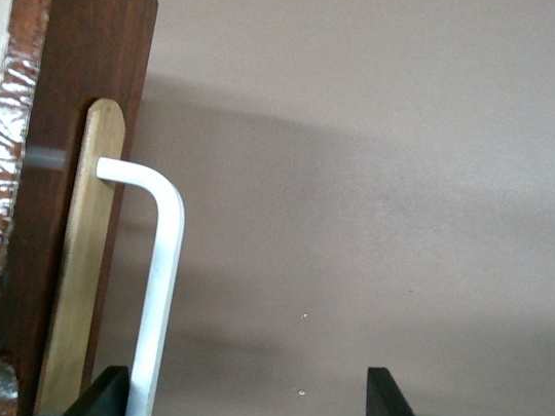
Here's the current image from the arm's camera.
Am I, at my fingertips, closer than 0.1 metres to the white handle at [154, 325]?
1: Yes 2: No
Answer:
1
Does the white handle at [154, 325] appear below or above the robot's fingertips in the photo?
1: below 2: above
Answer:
2
